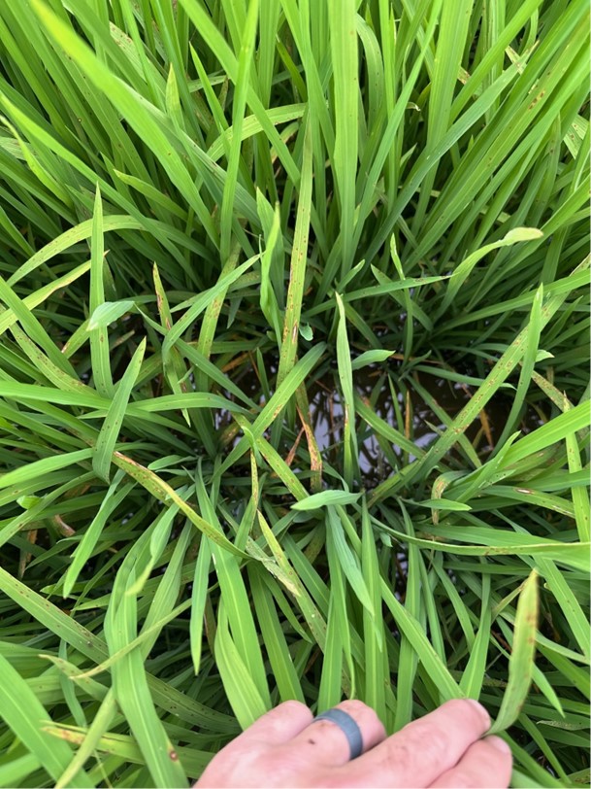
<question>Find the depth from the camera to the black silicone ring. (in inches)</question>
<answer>11.2in</answer>
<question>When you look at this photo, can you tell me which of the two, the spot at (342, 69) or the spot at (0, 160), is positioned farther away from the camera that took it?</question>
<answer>the spot at (0, 160)</answer>
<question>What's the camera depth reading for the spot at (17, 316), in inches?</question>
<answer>12.5in</answer>
